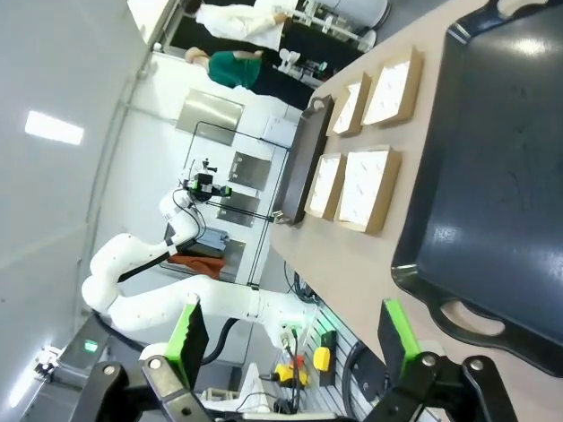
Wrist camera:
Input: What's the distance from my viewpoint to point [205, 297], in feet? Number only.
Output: 3.1
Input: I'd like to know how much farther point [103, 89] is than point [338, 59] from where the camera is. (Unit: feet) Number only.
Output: 1.4
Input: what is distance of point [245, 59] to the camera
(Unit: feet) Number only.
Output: 8.2
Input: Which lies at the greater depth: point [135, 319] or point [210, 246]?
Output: point [210, 246]
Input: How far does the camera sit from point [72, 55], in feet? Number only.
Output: 6.8
